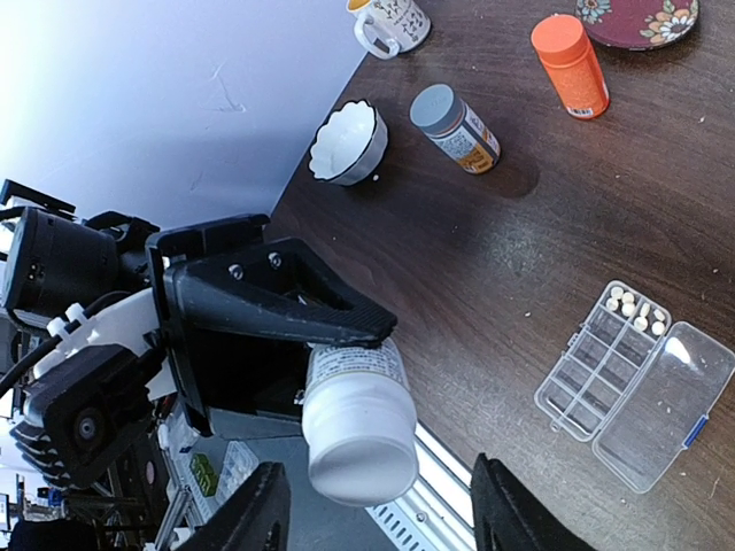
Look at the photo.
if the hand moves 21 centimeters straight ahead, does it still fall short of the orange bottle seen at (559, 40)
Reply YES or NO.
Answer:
YES
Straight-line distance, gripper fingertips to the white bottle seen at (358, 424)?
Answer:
Around 19 millimeters
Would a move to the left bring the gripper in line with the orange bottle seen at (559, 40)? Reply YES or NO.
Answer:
NO
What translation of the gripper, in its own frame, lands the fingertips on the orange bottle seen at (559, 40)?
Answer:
Right by 162 millimeters, up by 164 millimeters, forward by 271 millimeters
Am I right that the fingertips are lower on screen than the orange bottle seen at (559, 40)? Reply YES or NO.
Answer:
YES
